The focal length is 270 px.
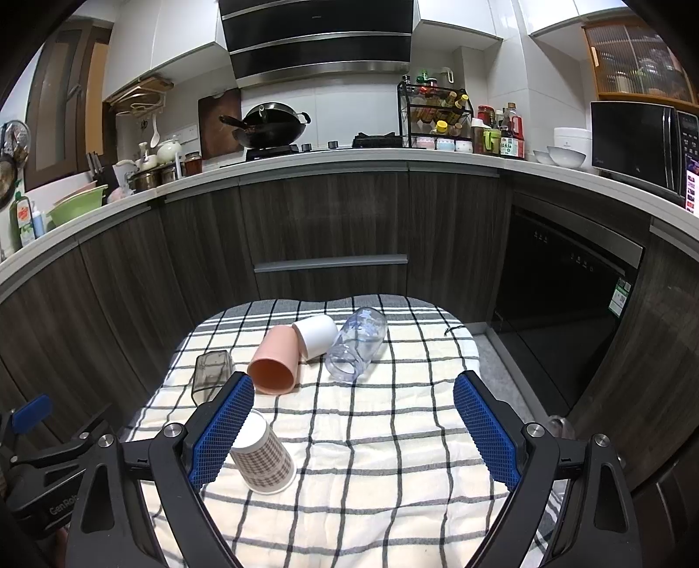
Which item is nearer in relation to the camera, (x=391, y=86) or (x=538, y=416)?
(x=538, y=416)

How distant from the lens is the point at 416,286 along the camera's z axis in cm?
106.5

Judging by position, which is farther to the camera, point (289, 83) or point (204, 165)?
point (204, 165)

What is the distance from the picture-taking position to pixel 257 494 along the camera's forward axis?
0.795 ft

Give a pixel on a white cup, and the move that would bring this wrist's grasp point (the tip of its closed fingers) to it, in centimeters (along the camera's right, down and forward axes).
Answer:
(316, 334), offset (-6.1, 2.0, 30.5)

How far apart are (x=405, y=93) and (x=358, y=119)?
31.5cm

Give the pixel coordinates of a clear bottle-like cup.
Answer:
(357, 344)

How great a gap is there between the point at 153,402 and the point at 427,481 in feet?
1.478

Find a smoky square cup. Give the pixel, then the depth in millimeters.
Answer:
[211, 376], 348 millimeters

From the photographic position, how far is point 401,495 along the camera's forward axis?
0.793ft

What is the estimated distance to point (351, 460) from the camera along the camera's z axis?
0.950 feet

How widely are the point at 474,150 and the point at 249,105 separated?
120.6 cm

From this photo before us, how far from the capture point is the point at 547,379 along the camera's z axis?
689 mm

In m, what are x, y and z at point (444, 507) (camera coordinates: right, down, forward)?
(0.101, 0.228, 0.219)

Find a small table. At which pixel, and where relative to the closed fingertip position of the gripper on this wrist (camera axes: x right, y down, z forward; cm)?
(441,337), offset (16.8, 3.4, 36.1)

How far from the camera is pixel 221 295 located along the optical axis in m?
1.061

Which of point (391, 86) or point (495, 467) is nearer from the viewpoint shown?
point (495, 467)

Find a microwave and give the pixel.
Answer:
[642,140]

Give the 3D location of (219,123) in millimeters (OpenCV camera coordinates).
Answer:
(-747, -990, 1134)

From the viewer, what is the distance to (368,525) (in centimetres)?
21.1

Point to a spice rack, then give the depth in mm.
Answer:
[433, 116], 1087 mm

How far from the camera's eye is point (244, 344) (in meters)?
0.502

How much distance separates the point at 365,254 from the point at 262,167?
0.489m
